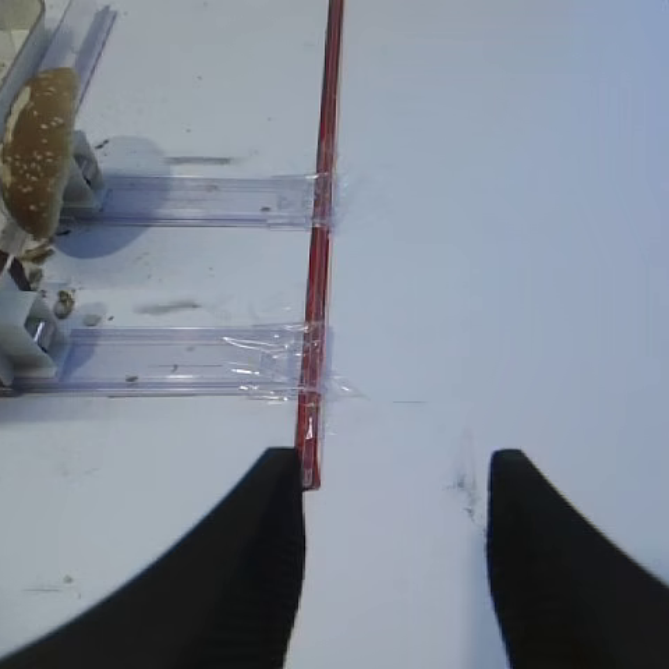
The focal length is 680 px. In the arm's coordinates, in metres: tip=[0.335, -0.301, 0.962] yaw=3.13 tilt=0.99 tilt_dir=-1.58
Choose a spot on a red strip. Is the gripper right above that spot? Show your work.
Red strip: at (321, 252)
Spot straight below the gripper: (395, 659)
Gap right in the picture ≈ -0.041 m
Gap up in the picture ≈ 0.203 m
Picture right, in the arm's axes = (cos(yaw), sin(yaw)) = (cos(3.13), sin(3.13)) = (-1.000, 0.012)
Picture up, in the arm's axes = (-sin(yaw), cos(yaw)) = (-0.012, -1.000)
Move = gap right × picture right + gap up × picture up = -0.041 × (-1.000, 0.012) + 0.203 × (-0.012, -1.000) = (0.039, -0.203) m
Goal = tip + move = (0.335, -0.301) + (0.039, -0.203) = (0.374, -0.504) m
Distance to move = √(0.039² + (-0.203)²) = 0.207 m
Lined up (within 0.02 m)? 0.207 ≥ 0.02, so no
